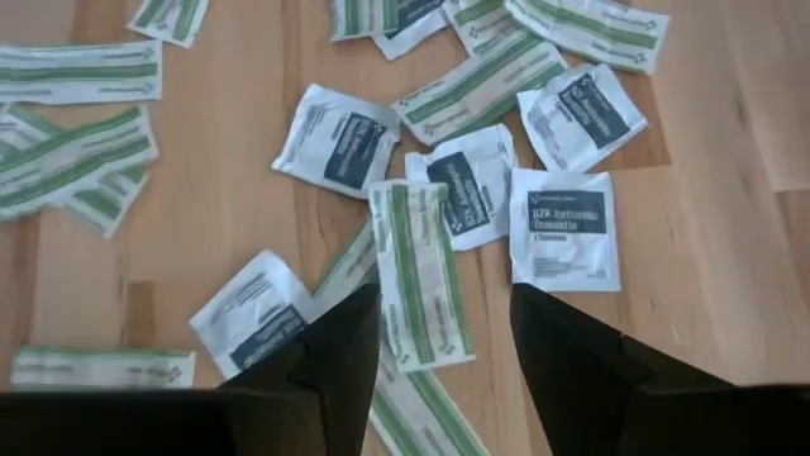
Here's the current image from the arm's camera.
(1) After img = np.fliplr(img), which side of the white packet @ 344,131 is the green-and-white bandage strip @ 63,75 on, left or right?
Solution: right
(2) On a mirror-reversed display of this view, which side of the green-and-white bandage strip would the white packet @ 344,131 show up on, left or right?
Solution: left
